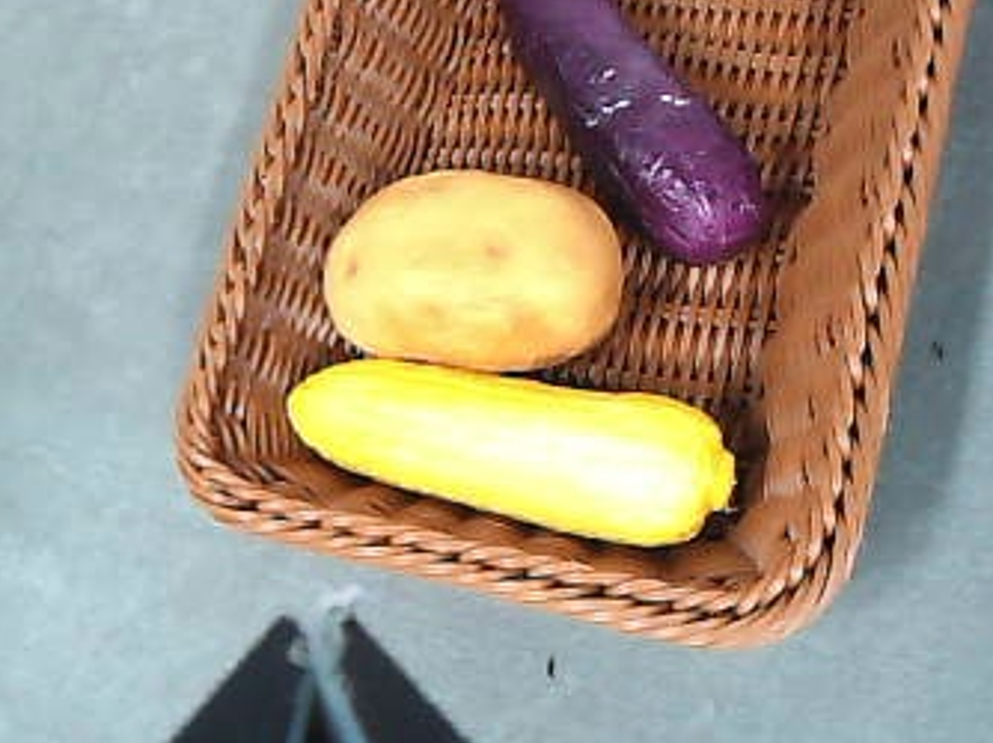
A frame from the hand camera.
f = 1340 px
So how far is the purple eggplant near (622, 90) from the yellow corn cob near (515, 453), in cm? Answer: 11.5 cm.
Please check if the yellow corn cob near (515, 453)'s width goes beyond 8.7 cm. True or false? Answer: False.
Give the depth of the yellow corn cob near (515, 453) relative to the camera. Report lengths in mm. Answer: 377 mm.
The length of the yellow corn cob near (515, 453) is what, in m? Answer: 0.130 m.
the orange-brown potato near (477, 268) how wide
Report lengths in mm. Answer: 56 mm.
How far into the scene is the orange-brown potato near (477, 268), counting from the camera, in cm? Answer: 38.0 cm.
